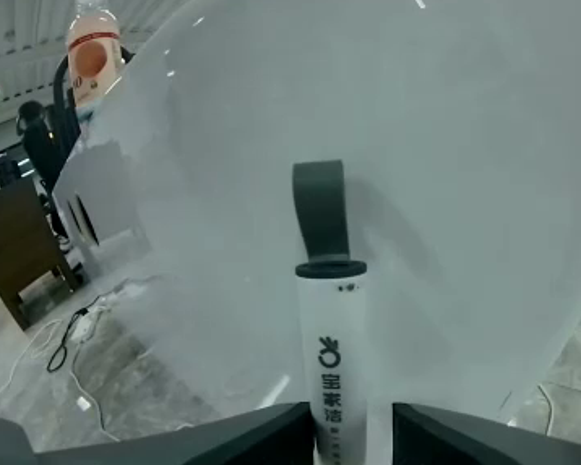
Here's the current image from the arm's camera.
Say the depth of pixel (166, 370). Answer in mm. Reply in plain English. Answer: Pixel (166, 370) appears at a camera distance of 624 mm.
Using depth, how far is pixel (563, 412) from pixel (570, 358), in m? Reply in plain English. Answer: As the crow flies, pixel (563, 412) to pixel (570, 358) is 0.18 m.
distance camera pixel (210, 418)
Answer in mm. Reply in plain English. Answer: Pixel (210, 418) sits 464 mm from the camera.
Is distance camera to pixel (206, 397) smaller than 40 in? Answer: yep
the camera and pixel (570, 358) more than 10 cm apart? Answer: yep
